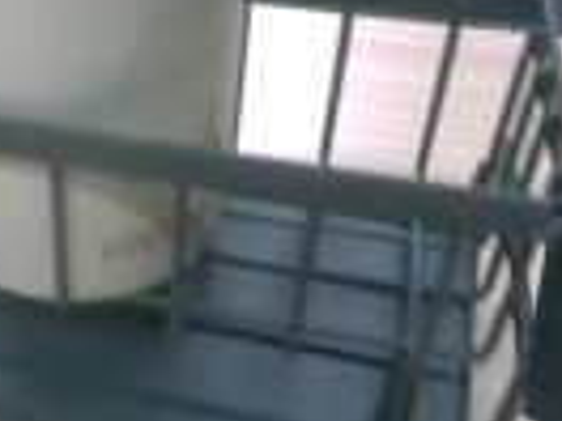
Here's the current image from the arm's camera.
At which pixel can you see the basket, and how far away, in millimeters? If something is missing from the image, reply "absent". Answer: (57,150), 182 millimeters
Which is at less depth: the spot at pixel (14,389) or the spot at pixel (470,155)? Answer: The spot at pixel (14,389)
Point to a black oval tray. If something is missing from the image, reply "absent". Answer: absent
